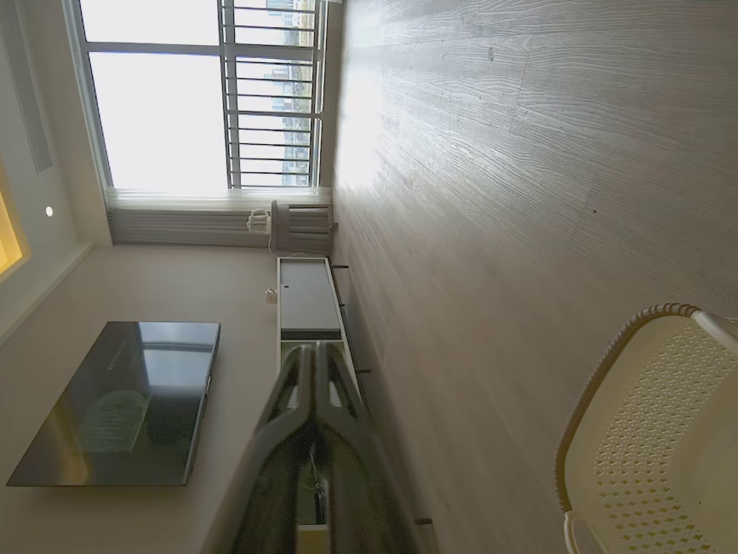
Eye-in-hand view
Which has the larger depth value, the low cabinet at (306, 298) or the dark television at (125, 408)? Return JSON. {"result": "low cabinet"}
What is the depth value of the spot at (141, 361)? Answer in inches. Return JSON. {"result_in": 84.5}
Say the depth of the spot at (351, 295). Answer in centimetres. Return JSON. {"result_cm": 280.1}
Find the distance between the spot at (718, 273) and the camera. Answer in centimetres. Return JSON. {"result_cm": 51.6}
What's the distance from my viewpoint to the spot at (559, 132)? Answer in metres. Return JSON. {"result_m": 0.785}
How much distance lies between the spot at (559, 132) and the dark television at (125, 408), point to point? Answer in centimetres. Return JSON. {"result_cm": 202.7}
